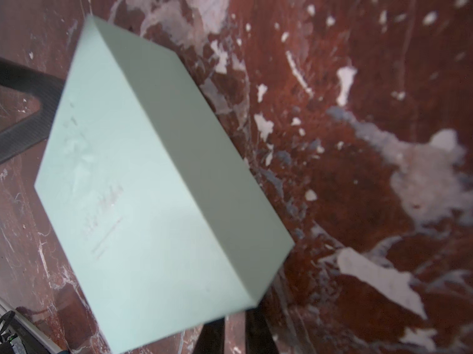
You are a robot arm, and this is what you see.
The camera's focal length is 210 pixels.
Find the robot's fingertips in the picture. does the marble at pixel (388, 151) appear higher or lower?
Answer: higher
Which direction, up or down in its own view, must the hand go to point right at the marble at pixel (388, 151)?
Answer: up
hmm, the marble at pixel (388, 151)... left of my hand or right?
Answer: right
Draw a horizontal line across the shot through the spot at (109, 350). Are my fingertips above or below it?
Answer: above
